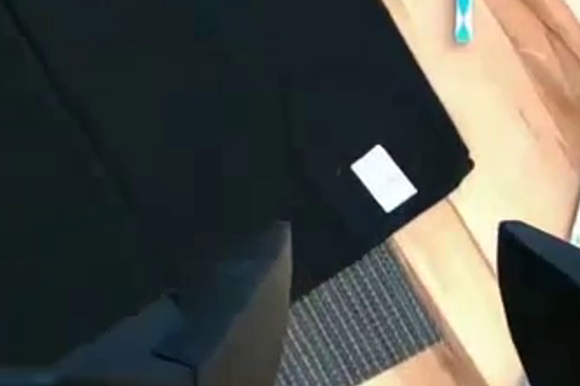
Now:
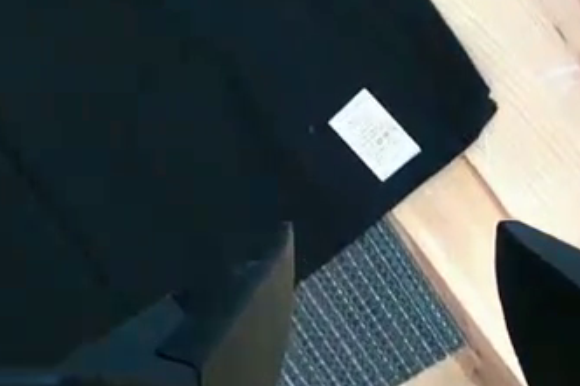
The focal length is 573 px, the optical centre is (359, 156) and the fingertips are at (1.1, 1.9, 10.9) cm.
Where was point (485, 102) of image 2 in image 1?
[465, 160]
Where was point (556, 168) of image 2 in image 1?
[514, 211]
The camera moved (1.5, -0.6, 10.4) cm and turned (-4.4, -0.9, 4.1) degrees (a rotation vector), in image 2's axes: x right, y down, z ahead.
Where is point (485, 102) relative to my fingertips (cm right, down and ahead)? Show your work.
Same point in image 1: (465, 160)
Lens distortion: small
Without the rotation = (465, 160) rotated by (4.4, 0.9, -4.1) degrees = (473, 108)
Parallax in x = 473 - 485 = -12 px
Pixels from centre = 473 - 359 = 114 px
Depth = (focal length * move right - pixels from centre * move ahead) / parallax = (573 * 1.5 - 114 * 10.4) / (-12) = (859.5 - 1185.6) / (-12) = -326.1 / (-12) = 27.2 cm
Right of the camera = (x - centre x) * depth / focal length = (485 - 359) * 27.2 / 573 = 6.0 cm
Down from the camera = (y - centre y) * depth / focal length = (102 - 156) * 27.2 / 573 = -2.6 cm
Offset = (right, down, depth) - fingertips = (6.0, -2.6, 27.2) - (1.1, 1.9, 10.9) = (4.9, -4.5, 16.3) cm
Is that point where the fingertips would close? no
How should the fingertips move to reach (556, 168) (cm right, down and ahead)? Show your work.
Same point in image 1: (514, 211)
Lens distortion: small
Without the rotation = (514, 211) rotated by (4.4, 0.9, -4.1) degrees = (525, 155)
Parallax in x = 525 - 556 = -31 px
Pixels from centre = 525 - 359 = 166 px
Depth = (focal length * move right - pixels from centre * move ahead) / parallax = (573 * 1.5 - 166 * 10.4) / (-31) = (859.5 - 1726.4) / (-31) = -866.9 / (-31) = 28.0 cm
Right of the camera = (x - centre x) * depth / focal length = (556 - 359) * 28.0 / 573 = 9.6 cm
Down from the camera = (y - centre y) * depth / focal length = (168 - 156) * 28.0 / 573 = 0.6 cm
Offset = (right, down, depth) - fingertips = (9.6, 0.6, 28.0) - (1.1, 1.9, 10.9) = (8.5, -1.3, 17.1) cm
Is that point where the fingertips would close? no
